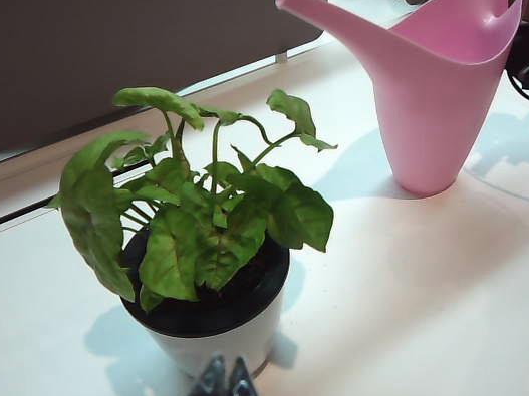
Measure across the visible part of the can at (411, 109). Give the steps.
Physical size ≈ 20.6 cm
Edge pixels: (405, 17), (417, 194)
Size in the image = sqrt((417 - 405)^2 + (194 - 17)^2) = 177 px
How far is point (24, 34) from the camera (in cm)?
57.8
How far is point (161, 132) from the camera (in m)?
0.715
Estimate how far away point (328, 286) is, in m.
0.481
